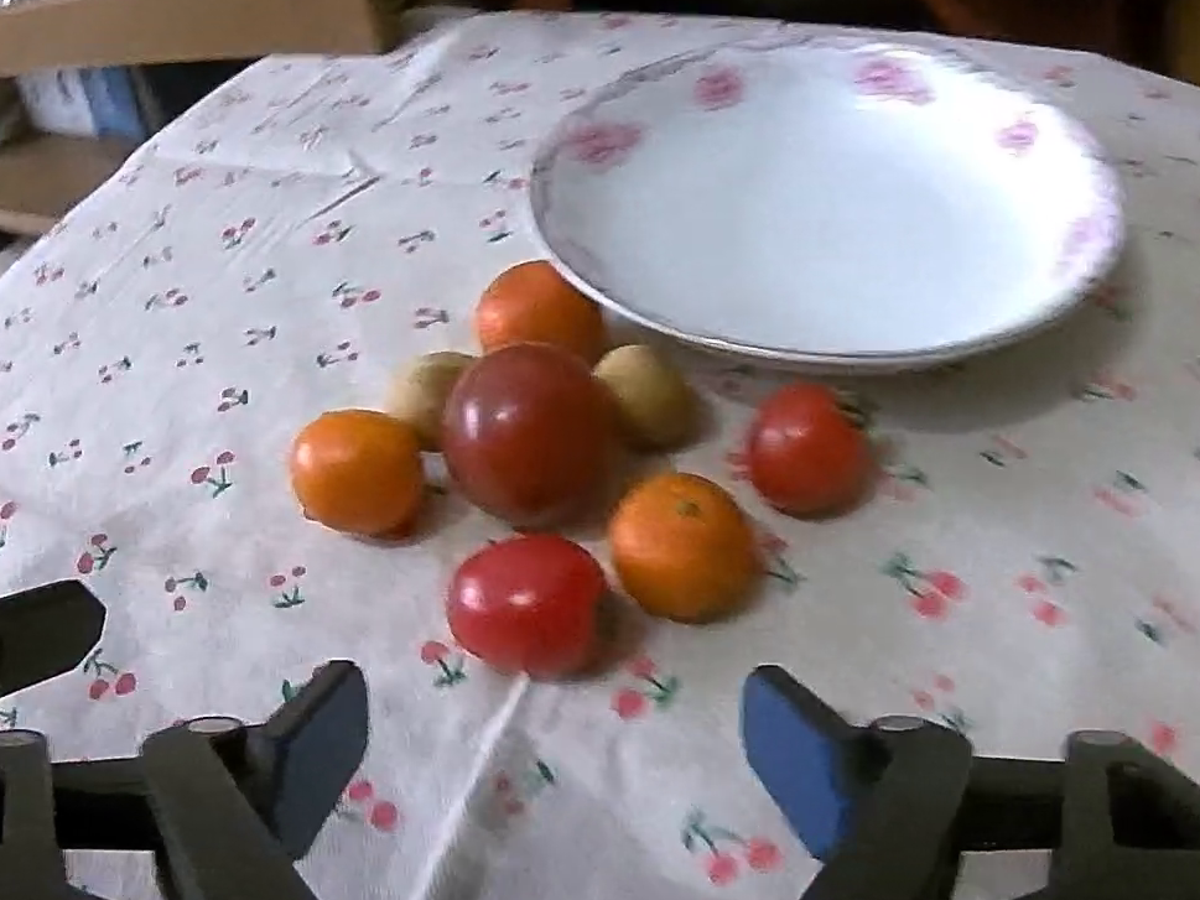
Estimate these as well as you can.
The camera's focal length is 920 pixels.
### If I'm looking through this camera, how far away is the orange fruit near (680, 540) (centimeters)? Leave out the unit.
19.4

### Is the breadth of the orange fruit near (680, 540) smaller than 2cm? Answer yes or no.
No

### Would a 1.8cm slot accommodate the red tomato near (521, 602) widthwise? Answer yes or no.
No

